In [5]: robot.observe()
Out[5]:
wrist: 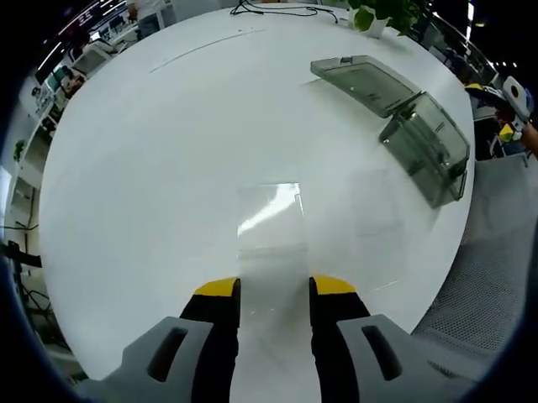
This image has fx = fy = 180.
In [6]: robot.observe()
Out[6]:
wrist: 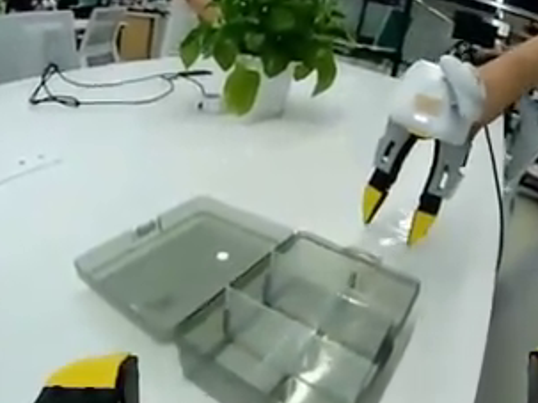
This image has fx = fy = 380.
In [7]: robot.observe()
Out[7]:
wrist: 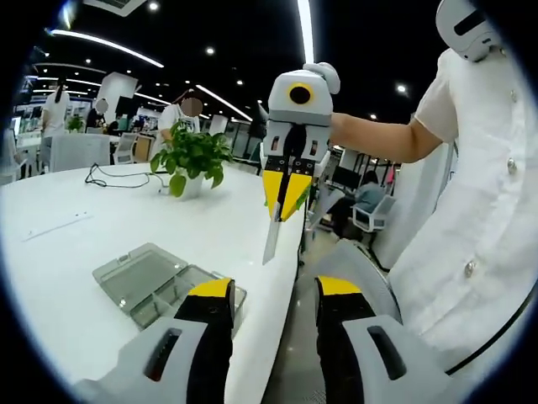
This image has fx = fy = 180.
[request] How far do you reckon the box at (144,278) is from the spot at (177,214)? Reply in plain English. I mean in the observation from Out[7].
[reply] Close to 0.332m.
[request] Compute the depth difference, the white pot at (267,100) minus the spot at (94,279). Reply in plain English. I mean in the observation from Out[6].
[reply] The gap is 0.477m.
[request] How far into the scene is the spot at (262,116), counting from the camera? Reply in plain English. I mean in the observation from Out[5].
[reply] It's roughly 0.172m from the lens.
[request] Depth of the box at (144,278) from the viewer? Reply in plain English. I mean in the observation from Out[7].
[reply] Around 0.217m.
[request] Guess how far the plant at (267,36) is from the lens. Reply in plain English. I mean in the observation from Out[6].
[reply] Its depth is about 0.648m.
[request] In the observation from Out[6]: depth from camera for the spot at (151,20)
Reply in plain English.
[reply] The depth is 4.357m.
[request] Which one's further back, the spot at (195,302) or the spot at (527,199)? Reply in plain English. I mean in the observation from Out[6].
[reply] The spot at (527,199) is deeper.
